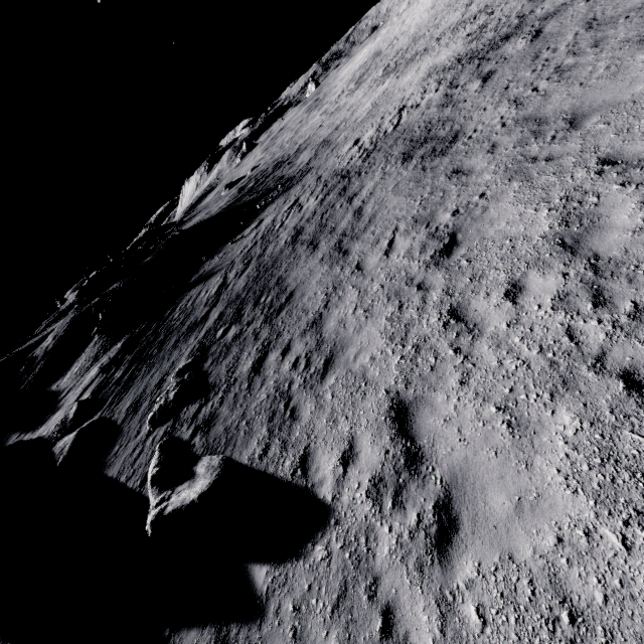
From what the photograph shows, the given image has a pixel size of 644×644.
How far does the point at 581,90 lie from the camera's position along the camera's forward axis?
8.22 m

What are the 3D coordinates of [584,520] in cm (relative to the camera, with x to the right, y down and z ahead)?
(274, 208, 336)

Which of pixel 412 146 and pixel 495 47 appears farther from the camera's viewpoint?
pixel 495 47

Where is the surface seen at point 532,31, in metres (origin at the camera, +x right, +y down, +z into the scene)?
(8.32, -11.45, 12.70)

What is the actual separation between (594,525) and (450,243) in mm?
5939

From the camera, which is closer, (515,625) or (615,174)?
(515,625)

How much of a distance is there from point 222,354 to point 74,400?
12.5 m

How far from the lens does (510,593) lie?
338cm

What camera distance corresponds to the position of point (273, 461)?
6785 mm

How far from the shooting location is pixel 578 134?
723cm

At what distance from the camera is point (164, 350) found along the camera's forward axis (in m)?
15.5

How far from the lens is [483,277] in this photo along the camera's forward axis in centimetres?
637

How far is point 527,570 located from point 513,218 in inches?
245

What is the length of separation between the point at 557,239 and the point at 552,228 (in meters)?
0.40

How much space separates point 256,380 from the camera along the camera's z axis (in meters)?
9.14

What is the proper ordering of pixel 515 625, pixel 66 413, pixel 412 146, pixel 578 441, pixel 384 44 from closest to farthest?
pixel 515 625
pixel 578 441
pixel 412 146
pixel 66 413
pixel 384 44

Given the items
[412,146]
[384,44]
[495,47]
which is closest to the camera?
[412,146]

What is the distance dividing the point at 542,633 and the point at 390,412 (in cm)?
314

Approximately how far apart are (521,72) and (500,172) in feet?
19.6

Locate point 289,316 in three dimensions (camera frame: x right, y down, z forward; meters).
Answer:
(-1.06, -0.18, 10.41)

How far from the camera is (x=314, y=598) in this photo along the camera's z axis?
458 centimetres

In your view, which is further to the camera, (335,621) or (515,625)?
(335,621)

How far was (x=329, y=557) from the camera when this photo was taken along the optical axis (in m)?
4.81
